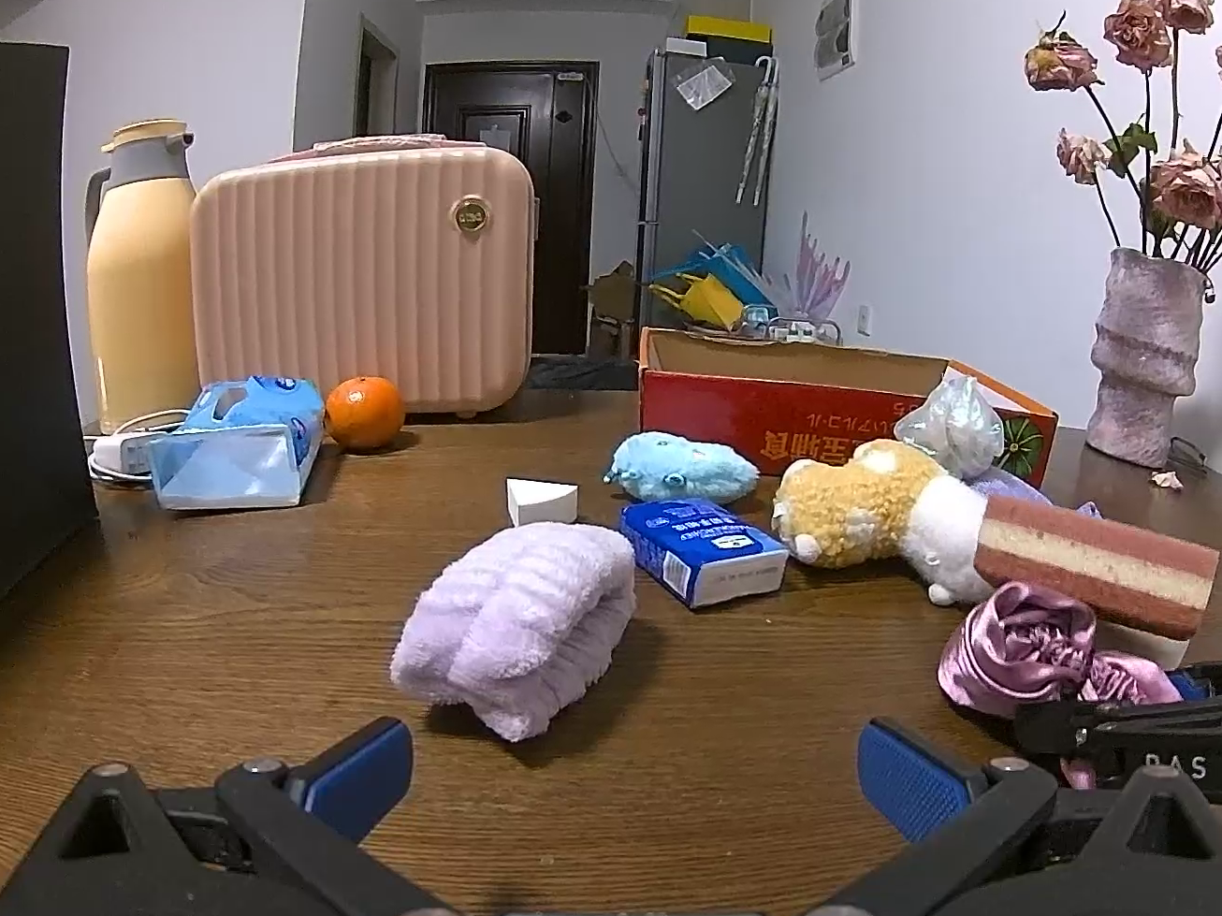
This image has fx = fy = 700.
> What is the length of the blue-and-white small box at pixel (711, 558) at its widest or tallest, whichever is longer? Give it in inches. Just the number.
3.3
> How far do you reckon the blue-and-white small box at pixel (711, 558) is from the light-blue plush at pixel (653, 465)? Give it in inches. Just the number.
4.5
> Which of these is closer to the viewer: the light-blue plush at pixel (653, 465) or the blue-and-white small box at pixel (711, 558)?
blue-and-white small box
